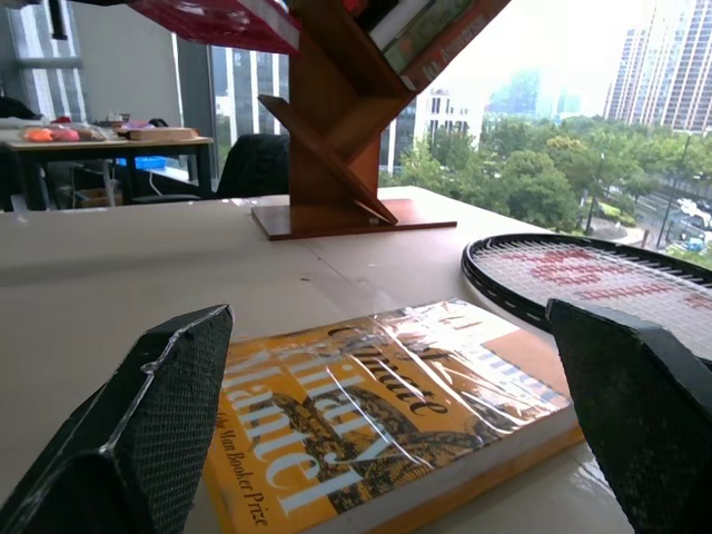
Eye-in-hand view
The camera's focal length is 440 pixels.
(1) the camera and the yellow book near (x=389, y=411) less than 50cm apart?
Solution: Yes
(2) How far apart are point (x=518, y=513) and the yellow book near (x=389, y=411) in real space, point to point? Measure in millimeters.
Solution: 71mm
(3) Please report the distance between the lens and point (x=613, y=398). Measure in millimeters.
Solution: 77mm
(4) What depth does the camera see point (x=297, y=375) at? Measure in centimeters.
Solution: 24.7cm
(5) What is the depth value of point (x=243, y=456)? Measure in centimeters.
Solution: 19.0cm
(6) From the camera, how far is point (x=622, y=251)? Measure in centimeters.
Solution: 50.0cm
